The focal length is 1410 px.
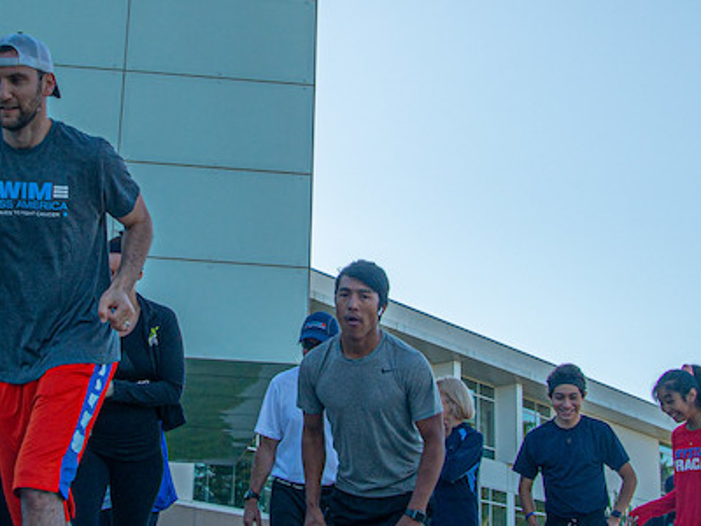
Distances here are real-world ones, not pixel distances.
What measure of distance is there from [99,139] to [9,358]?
2.45ft

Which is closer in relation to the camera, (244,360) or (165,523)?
(165,523)

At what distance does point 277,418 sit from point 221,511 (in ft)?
14.2

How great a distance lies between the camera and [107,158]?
4.28 meters

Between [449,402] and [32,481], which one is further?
[449,402]

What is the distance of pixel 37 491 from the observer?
396 cm

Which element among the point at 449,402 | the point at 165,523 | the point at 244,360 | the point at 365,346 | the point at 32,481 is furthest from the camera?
the point at 244,360

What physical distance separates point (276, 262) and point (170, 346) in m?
8.72

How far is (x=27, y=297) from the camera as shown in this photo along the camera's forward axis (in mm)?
4139

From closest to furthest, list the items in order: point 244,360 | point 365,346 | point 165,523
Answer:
1. point 365,346
2. point 165,523
3. point 244,360

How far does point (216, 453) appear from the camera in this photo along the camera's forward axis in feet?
49.3

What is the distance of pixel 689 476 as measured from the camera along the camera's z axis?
8806 millimetres

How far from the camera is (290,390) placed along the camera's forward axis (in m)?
8.05

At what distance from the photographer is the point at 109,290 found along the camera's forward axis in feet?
13.3

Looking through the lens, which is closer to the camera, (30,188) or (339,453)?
(30,188)

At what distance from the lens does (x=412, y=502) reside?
20.7 feet

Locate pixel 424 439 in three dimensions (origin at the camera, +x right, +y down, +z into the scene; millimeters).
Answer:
(334, 798, 6429)

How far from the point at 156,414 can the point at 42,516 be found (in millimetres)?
1898

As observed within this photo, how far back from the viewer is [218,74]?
1528 cm

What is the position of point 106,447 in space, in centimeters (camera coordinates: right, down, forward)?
(-99, 75, 564)

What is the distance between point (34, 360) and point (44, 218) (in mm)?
425

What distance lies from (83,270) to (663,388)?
558cm

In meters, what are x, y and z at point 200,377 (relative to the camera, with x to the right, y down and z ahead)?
(-1.55, 1.19, 14.54)
